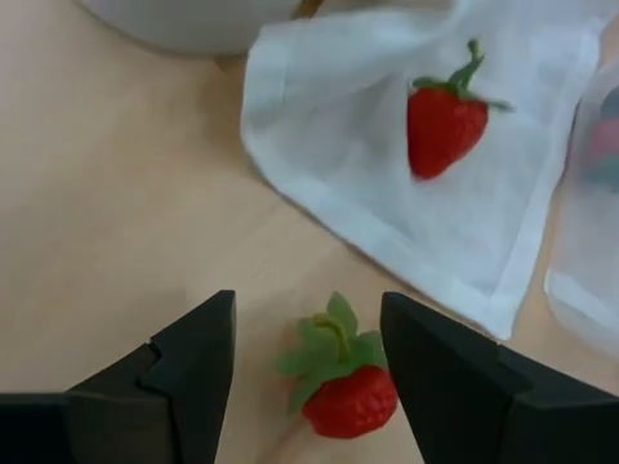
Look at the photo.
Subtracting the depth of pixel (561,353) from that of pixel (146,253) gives -0.068 meters.
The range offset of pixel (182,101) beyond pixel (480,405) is 0.079 meters.
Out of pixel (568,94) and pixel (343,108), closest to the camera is pixel (343,108).
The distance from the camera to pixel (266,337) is 0.144 meters.
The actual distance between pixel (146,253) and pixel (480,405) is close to 0.105 meters.
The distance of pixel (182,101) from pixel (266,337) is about 0.088 meters.
